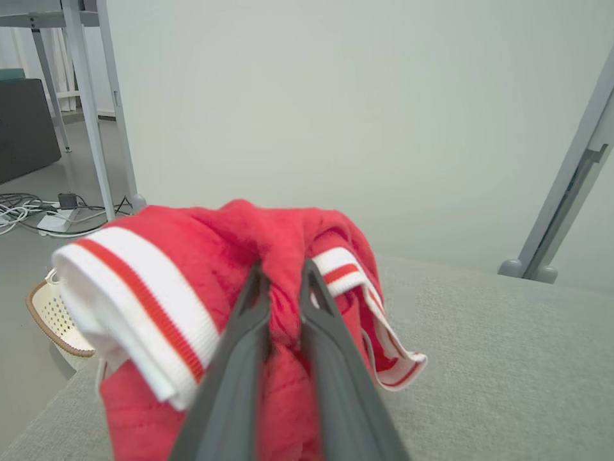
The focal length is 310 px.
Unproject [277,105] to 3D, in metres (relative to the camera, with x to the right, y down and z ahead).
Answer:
(-0.065, -0.270, 0.689)

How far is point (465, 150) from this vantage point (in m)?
0.646

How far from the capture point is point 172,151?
794 millimetres

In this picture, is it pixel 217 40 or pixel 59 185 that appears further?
pixel 59 185

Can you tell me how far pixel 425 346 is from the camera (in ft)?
0.919

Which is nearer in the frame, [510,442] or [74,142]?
[510,442]

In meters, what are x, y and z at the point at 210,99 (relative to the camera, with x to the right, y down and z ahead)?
(-0.219, -0.297, 0.715)

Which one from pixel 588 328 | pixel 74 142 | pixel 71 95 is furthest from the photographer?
pixel 71 95

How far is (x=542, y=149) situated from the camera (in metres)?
0.614

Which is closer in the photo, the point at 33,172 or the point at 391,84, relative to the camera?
the point at 391,84

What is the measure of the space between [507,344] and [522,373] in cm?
3.4

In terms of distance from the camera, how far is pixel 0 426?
1.702 ft

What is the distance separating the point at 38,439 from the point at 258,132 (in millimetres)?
650

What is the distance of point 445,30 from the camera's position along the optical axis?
0.569 metres

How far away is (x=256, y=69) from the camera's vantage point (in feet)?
2.184

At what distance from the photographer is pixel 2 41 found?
226.7 cm

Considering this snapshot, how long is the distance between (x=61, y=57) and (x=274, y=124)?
336.6cm

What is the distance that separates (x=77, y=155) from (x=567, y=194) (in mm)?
2537

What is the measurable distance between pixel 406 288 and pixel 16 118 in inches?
82.52

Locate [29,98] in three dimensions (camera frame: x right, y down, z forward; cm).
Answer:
(-148.0, -70.8, 158.4)

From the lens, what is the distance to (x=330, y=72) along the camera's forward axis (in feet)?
2.096

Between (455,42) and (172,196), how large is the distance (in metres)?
0.735

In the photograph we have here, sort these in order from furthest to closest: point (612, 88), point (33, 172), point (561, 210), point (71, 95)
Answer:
point (71, 95) → point (33, 172) → point (561, 210) → point (612, 88)
